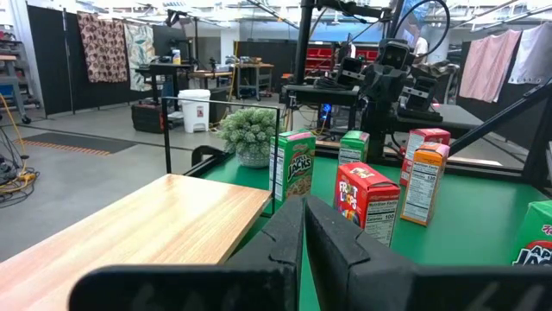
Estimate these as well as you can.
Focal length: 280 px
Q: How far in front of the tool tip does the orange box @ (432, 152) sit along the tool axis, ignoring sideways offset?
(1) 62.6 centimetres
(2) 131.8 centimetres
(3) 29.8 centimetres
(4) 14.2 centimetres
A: 3
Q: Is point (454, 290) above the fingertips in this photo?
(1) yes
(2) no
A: 2
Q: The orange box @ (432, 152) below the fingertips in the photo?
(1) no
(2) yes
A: 1
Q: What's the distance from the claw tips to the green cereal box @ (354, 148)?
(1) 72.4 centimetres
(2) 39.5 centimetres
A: 2
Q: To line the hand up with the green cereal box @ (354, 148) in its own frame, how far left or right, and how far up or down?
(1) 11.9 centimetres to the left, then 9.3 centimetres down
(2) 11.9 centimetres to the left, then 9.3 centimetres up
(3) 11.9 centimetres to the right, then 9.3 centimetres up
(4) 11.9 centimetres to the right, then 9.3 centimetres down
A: 4
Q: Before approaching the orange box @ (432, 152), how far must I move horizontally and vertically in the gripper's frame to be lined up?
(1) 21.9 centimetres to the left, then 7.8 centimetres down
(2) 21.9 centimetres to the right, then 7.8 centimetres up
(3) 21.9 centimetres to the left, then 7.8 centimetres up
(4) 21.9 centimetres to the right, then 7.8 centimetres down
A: 4
